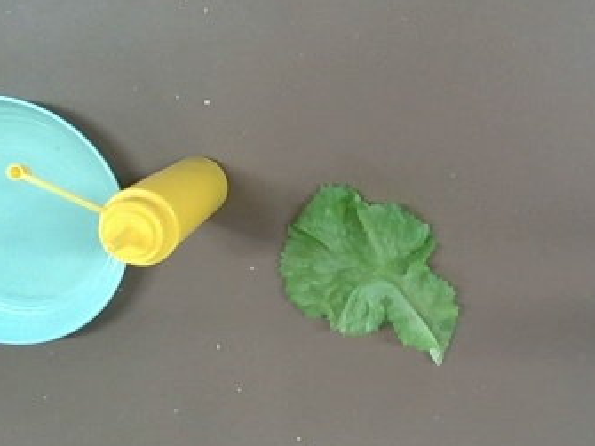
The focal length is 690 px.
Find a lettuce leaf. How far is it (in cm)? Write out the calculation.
Pixel: (357, 272)
Opposite edges: (288, 238), (456, 302)
Span in pixels = sqrt((456 - 288)**2 + (302 - 238)**2) = 180 px
Actual span ~ 14.5 cm
Distance = focal length * actual span / span in pixels = 690 * 14.5 / 180 = 55.6 cm
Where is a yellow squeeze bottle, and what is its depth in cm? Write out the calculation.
Pixel: (148, 219)
Opposite edges: (139, 181), (187, 233)
Span in pixels = sqrt((187 - 139)**2 + (233 - 181)**2) = 71 px
Actual span ~ 4.3 cm
Distance = focal length * actual span / span in pixels = 690 * 4.3 / 71 = 41.8 cm
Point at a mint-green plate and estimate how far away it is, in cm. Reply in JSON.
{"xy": [6, 260], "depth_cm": 55.6}
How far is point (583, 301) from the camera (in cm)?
56.3
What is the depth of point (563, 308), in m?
0.565
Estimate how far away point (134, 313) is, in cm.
57.1
